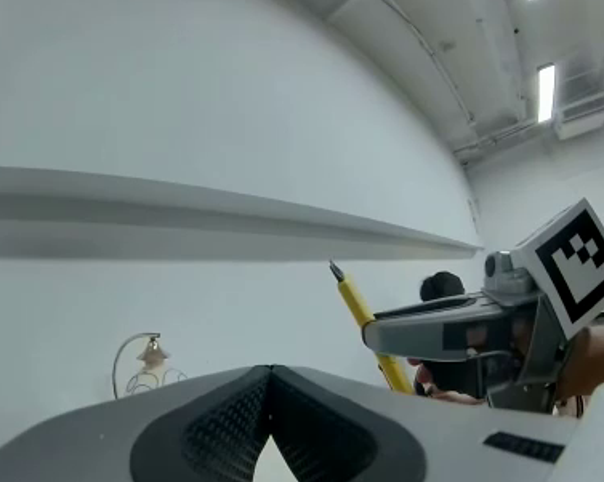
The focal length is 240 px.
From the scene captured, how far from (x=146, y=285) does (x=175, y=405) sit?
0.569 m

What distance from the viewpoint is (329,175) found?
0.865m

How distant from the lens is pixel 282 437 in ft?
0.289

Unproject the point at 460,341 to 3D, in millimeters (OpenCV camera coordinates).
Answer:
(109, 67, 145)

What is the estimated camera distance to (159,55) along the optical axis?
502 mm

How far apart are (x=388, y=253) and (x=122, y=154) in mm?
1334

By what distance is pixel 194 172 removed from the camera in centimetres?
50.3

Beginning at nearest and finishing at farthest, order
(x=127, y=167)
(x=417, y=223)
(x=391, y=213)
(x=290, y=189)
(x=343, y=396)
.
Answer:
1. (x=343, y=396)
2. (x=127, y=167)
3. (x=290, y=189)
4. (x=391, y=213)
5. (x=417, y=223)

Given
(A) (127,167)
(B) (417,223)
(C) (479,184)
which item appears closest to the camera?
(A) (127,167)

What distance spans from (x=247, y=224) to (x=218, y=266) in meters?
0.177

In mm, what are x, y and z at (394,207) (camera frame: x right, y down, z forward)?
(473, -172, 1208)

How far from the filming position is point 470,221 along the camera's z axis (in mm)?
3062

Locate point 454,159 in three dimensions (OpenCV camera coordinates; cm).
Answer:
(240.2, -127.9, 346.6)

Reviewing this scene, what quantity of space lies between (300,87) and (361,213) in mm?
578

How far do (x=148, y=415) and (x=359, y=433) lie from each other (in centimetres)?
6.6

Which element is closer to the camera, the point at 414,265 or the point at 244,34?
the point at 244,34

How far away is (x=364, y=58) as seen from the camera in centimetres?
178.0

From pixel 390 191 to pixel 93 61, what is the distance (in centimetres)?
127.1

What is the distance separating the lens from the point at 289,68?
0.912m

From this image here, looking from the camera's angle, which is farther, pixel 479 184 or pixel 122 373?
pixel 479 184

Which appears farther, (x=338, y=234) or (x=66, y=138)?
(x=338, y=234)

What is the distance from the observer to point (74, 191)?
0.395 m

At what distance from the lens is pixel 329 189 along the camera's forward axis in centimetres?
83.8
